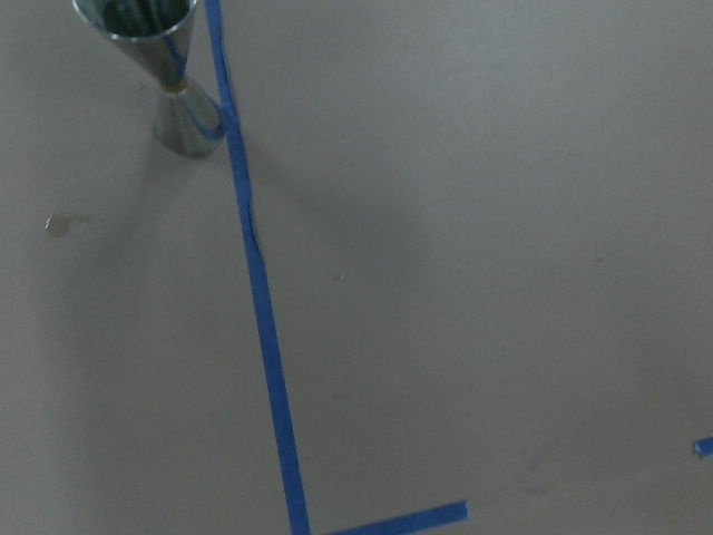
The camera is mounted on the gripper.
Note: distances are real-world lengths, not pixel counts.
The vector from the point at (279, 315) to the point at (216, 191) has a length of 8.3 cm.
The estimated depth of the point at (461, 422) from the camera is 30.2 cm.
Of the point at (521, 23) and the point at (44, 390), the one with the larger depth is the point at (521, 23).
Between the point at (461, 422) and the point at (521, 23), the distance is 26.7 cm.
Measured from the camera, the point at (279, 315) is 30.0 cm away.
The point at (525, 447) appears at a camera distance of 30.4 cm.
